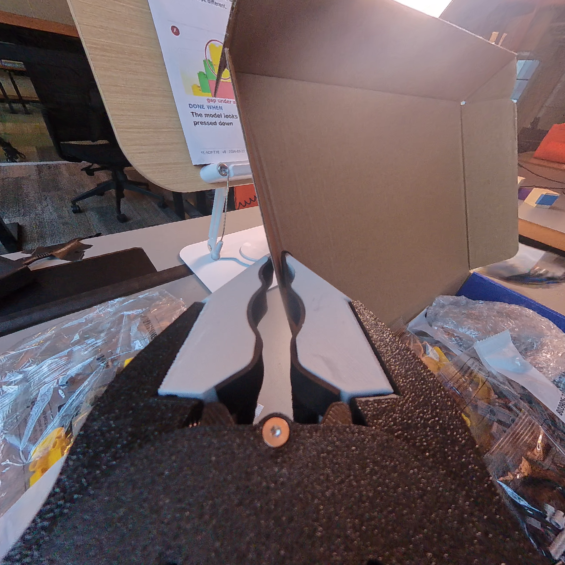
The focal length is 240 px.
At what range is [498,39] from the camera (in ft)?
10.863

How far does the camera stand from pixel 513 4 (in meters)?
2.948

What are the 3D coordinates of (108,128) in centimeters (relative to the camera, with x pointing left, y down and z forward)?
(127.1, -112.5, 173.1)

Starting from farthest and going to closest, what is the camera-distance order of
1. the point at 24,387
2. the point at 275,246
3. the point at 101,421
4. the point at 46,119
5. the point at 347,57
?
the point at 46,119 > the point at 24,387 > the point at 347,57 > the point at 275,246 > the point at 101,421

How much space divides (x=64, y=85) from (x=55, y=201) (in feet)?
2.906

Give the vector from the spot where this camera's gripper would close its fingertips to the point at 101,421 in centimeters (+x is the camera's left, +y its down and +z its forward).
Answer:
(4.4, 4.8, -9.5)

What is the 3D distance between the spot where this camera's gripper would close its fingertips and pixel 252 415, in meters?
0.149

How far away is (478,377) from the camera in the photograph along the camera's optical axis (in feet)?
0.712

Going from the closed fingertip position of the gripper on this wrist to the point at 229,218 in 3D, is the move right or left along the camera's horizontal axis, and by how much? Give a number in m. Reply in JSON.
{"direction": "left", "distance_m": 0.118}

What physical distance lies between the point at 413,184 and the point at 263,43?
0.614ft

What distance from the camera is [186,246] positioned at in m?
0.410

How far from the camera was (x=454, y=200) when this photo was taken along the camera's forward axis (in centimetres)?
29.4

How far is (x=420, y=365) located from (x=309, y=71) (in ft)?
0.640

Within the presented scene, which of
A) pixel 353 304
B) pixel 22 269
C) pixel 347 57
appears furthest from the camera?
pixel 22 269

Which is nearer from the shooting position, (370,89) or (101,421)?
(101,421)

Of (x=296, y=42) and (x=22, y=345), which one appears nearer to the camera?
(x=296, y=42)

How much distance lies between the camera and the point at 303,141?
172 millimetres

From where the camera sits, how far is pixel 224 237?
1.468 feet

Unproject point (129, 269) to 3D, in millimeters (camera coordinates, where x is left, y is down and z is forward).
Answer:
(228, -19, 354)

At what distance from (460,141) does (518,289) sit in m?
0.306

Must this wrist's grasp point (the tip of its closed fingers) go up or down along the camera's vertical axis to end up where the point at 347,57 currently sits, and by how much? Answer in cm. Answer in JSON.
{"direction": "up", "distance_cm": 14.5}

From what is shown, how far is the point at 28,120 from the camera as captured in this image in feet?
11.621

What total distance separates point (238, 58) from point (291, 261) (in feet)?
0.396

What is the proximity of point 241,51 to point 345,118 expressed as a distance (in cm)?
9.4

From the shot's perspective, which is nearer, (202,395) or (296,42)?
(202,395)

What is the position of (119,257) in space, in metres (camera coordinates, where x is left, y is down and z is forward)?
(0.257, -0.039, 0.373)

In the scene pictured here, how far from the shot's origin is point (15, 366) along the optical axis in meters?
0.218
